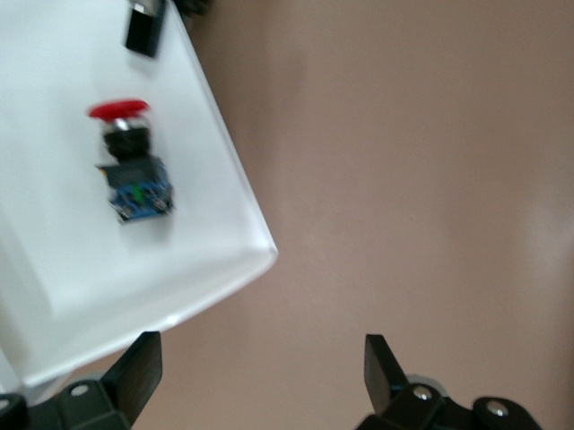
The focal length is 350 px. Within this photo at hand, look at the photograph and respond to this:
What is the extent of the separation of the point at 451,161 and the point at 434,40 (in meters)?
0.14

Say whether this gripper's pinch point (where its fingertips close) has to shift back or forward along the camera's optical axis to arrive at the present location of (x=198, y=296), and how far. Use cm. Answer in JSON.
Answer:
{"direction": "forward", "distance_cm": 10.2}

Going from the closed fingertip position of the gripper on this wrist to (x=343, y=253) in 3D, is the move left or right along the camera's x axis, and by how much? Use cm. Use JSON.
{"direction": "right", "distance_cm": 7.6}

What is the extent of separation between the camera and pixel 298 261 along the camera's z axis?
1.359 feet

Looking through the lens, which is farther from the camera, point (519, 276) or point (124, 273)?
point (519, 276)

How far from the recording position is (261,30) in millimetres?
378

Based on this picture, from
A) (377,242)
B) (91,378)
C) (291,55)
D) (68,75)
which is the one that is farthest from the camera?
(377,242)

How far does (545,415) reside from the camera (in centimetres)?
46.7

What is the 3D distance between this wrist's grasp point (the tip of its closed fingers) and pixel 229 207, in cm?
13.4

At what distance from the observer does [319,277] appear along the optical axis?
1.375 feet

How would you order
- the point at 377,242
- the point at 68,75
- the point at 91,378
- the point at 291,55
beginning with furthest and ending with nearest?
the point at 377,242 → the point at 291,55 → the point at 68,75 → the point at 91,378

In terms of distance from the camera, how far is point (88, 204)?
0.26 m

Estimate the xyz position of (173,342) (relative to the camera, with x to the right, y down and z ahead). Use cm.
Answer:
(-13.9, 15.2, 41.6)

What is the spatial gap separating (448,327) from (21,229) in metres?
0.46

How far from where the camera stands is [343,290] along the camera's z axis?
42.4 cm

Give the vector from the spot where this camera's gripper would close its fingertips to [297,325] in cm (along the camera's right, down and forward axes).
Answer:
(2.1, 7.4, 26.1)

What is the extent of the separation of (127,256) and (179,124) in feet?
0.36

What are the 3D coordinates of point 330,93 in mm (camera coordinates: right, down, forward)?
(47, -139, 392)

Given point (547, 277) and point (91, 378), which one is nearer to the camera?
point (91, 378)

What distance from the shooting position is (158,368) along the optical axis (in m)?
0.15

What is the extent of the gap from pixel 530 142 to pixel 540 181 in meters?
0.05

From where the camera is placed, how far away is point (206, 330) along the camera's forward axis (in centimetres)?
41.7

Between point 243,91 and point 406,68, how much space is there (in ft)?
0.62

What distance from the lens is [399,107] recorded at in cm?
40.0

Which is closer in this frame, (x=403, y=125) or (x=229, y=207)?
(x=229, y=207)

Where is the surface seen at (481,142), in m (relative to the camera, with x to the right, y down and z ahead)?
(0.230, -0.088, 0.412)

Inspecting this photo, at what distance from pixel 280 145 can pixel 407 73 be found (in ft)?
0.55
